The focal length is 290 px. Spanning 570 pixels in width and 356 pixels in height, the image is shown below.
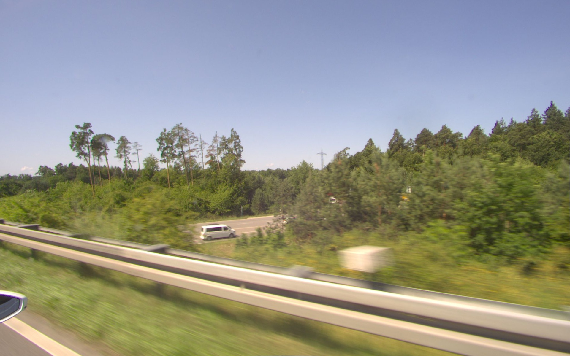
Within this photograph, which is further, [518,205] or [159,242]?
[518,205]

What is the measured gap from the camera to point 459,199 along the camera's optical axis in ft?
72.5

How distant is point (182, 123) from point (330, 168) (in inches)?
2523

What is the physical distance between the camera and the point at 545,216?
20.6 metres

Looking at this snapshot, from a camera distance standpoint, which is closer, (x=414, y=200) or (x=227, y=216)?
(x=414, y=200)

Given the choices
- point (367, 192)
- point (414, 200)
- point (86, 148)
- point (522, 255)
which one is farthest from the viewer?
point (86, 148)

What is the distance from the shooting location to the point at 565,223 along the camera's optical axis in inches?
770

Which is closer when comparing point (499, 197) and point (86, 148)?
point (499, 197)

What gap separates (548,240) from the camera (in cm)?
2111

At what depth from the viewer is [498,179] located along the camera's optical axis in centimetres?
1755

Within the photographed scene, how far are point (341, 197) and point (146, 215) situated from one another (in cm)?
1547

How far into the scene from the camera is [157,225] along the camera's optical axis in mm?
9696

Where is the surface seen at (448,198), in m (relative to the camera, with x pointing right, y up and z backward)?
(11.47, -1.00, -20.51)

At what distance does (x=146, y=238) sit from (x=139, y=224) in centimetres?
57

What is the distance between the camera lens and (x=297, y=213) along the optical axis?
27.4m

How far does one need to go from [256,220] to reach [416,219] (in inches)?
1606

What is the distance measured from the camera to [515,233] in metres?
17.5

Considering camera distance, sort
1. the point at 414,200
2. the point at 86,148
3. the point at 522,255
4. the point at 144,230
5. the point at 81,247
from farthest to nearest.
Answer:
1. the point at 86,148
2. the point at 414,200
3. the point at 522,255
4. the point at 144,230
5. the point at 81,247

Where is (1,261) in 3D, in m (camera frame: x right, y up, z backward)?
(-5.19, -1.37, -5.32)

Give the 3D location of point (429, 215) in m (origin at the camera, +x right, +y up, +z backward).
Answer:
(11.48, -2.47, -23.18)

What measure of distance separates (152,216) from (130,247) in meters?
1.15

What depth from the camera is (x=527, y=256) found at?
15668 millimetres

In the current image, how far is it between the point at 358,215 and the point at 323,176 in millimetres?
4272
